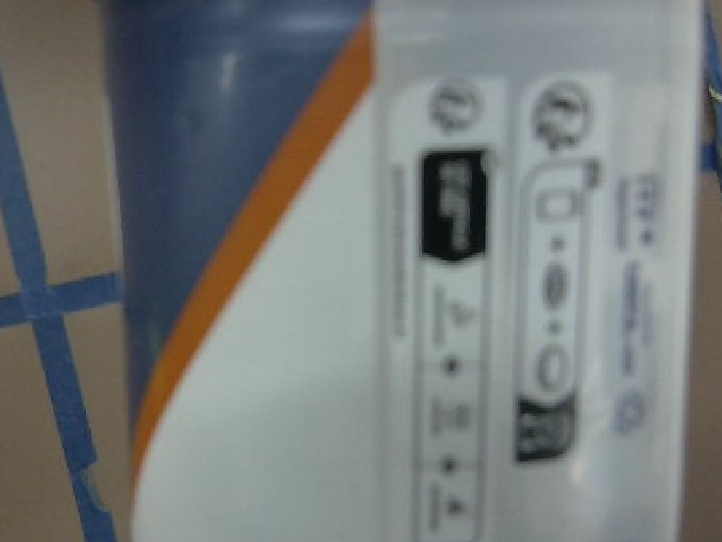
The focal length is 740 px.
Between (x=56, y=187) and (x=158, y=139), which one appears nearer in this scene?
(x=158, y=139)

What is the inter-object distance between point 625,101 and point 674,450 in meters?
0.08

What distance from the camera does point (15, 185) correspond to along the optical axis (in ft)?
0.76

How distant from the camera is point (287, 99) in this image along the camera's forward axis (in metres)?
0.08

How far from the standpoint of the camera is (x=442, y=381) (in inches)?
3.33

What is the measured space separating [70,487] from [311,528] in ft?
0.61

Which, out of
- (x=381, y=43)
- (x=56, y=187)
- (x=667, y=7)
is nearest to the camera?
(x=381, y=43)

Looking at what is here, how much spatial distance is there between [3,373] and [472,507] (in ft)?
0.64

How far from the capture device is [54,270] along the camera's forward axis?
0.24m

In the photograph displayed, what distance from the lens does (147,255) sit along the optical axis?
0.288 ft

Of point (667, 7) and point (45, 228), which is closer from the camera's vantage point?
point (667, 7)

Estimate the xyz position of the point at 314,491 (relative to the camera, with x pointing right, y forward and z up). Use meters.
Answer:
(-0.005, 0.084, -0.025)

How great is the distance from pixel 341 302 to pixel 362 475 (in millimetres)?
20

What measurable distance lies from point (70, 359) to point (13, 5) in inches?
4.55

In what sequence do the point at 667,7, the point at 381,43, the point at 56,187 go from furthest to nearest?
the point at 56,187, the point at 667,7, the point at 381,43

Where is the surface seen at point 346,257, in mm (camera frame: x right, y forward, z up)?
(-2, 81, 1)

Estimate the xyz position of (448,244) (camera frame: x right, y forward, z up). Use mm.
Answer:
(10, 82, 3)

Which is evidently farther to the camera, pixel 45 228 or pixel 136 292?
pixel 45 228

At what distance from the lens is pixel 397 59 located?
79 millimetres

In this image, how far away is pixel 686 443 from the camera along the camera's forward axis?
27.0 cm

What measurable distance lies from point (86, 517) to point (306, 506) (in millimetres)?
188

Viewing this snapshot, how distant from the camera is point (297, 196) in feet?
0.26

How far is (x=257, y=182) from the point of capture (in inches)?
3.17
